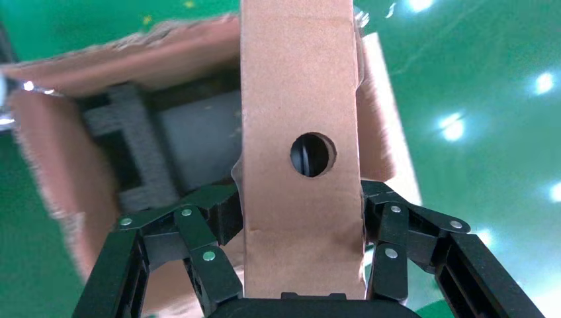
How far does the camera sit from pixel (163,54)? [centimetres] 37.8
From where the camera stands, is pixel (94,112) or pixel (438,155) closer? pixel (94,112)
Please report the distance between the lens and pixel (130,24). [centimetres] 47.8
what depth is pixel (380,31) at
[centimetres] 56.6
